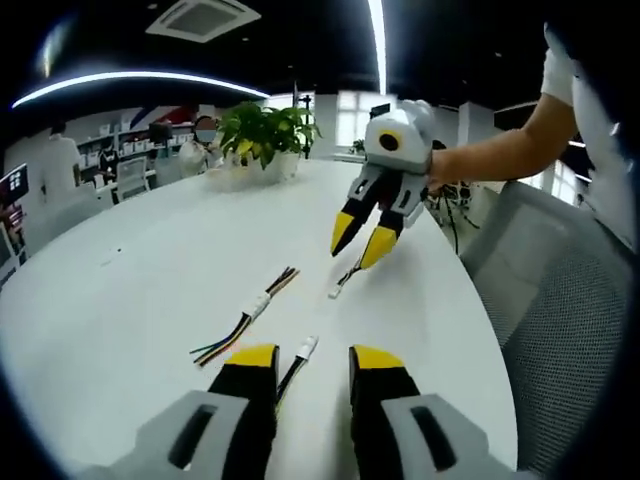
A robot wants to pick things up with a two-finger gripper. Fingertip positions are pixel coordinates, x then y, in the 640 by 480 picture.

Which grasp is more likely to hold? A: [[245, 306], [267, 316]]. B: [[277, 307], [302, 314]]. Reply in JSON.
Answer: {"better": "A", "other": "misses"}

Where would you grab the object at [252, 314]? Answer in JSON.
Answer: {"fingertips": [[234, 314], [260, 327]]}

